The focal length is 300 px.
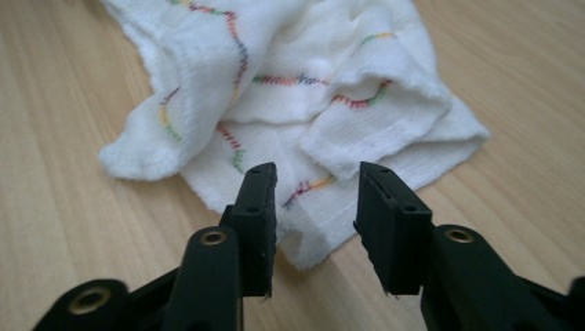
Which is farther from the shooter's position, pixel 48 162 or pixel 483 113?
pixel 483 113

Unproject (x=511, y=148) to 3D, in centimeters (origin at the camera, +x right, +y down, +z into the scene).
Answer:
(11.8, -0.9, 16.1)

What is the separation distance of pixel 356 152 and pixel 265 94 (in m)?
0.058

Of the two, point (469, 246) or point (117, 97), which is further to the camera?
point (117, 97)

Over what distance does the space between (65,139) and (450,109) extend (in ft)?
0.623

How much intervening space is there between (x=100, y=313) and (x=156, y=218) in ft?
0.277

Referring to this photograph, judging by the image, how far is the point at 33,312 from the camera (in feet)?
0.358

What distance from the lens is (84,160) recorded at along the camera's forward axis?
0.465 ft

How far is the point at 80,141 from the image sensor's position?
147mm

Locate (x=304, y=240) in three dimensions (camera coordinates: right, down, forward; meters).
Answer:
(0.005, 0.032, 0.129)

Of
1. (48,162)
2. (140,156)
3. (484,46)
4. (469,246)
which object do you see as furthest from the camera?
(484,46)

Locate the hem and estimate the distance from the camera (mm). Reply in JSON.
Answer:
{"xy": [311, 207], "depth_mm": 136}

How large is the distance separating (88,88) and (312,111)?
12.4cm

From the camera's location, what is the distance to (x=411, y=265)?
72mm

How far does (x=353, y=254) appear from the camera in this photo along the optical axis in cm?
12.7

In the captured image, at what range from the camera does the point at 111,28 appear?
0.190m

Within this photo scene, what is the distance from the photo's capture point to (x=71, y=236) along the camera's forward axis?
4.87 inches

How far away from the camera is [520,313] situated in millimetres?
47
